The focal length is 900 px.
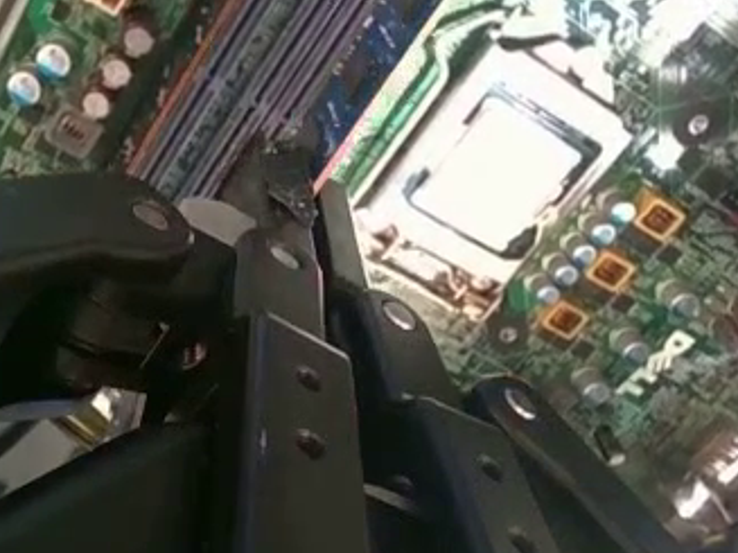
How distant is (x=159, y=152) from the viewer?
0.209 meters

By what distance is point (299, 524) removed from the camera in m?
0.073

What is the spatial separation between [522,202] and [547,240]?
1.4 centimetres

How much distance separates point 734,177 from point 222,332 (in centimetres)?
18.4

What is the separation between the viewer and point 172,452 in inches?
3.27

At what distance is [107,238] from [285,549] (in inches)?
1.81

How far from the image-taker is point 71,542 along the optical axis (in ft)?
0.223

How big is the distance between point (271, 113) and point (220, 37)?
0.94 inches

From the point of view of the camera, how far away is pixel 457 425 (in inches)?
3.96

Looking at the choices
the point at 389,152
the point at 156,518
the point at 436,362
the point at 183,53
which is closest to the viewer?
the point at 156,518

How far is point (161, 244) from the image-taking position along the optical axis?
109 millimetres

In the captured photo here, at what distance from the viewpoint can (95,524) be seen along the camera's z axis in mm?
71

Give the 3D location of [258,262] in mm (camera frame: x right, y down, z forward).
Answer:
(-15, -2, 118)

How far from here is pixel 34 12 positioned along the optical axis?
194 millimetres

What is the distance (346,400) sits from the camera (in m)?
0.095

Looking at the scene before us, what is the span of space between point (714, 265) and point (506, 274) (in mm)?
60

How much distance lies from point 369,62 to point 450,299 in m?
0.095

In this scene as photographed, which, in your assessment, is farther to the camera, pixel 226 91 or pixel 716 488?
pixel 716 488

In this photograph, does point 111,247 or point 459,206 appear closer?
point 111,247

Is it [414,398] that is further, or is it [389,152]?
[389,152]

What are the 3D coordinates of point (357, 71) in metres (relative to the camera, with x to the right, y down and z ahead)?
(-0.002, -0.039, 0.170)

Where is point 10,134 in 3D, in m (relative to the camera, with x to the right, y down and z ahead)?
(-0.088, -0.035, 0.208)

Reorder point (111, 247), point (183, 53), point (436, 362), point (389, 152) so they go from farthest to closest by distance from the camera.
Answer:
point (389, 152) > point (183, 53) > point (436, 362) > point (111, 247)
